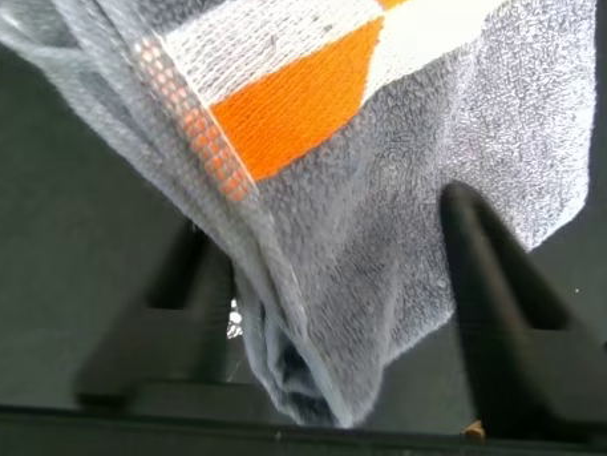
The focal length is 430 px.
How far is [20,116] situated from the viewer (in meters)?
0.172

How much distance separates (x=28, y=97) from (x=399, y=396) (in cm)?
28.9

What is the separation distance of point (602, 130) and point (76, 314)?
0.318 metres

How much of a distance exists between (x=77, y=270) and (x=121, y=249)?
0.023m

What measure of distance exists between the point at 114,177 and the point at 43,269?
0.057 meters

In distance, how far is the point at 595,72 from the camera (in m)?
0.241

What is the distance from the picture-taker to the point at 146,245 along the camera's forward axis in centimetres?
20.9

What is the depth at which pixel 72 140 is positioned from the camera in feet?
0.594

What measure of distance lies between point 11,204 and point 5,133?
0.031 meters

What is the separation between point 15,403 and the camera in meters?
0.223

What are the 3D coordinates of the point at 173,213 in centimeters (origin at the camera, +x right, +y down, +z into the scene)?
(-6.3, -0.7, 20.7)

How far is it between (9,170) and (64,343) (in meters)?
0.092

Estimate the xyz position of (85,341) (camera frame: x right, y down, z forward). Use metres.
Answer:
(-0.113, 0.058, 0.221)

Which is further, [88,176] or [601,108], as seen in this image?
[601,108]

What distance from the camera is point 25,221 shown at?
18.9cm

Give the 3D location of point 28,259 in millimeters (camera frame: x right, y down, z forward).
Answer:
(-127, 15, 196)

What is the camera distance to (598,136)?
0.858ft

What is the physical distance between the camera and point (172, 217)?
20.7cm

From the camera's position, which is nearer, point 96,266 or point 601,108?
point 96,266

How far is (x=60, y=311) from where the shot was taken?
0.690 ft
